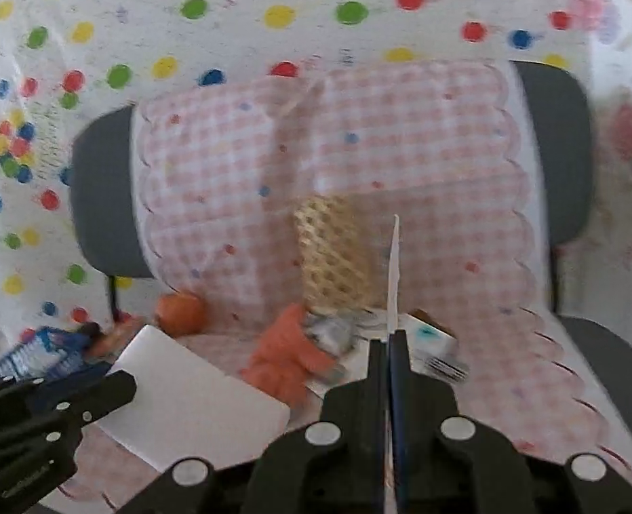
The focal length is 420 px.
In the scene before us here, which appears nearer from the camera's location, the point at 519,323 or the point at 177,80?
the point at 519,323

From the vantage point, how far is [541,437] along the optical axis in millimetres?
308

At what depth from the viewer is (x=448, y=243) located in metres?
0.531

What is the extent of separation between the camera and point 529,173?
0.483 m

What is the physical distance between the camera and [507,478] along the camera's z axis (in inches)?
2.35

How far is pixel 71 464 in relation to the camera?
0.429ft

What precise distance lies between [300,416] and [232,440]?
20.4 centimetres

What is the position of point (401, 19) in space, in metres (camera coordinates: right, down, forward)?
(0.133, -0.405, 0.618)

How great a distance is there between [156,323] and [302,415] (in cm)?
31.8

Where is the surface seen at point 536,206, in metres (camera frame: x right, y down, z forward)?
(0.286, -0.066, 0.488)

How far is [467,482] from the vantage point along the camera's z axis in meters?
0.066

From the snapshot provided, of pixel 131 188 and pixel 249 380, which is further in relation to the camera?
pixel 131 188

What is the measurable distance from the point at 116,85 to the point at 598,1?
35.66 inches

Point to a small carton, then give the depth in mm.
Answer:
(428, 340), 459 mm

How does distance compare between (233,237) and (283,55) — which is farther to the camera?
(283,55)

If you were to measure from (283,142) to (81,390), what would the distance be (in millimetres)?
419

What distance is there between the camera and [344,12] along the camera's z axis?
2.016 ft

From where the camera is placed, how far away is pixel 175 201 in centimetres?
58.1
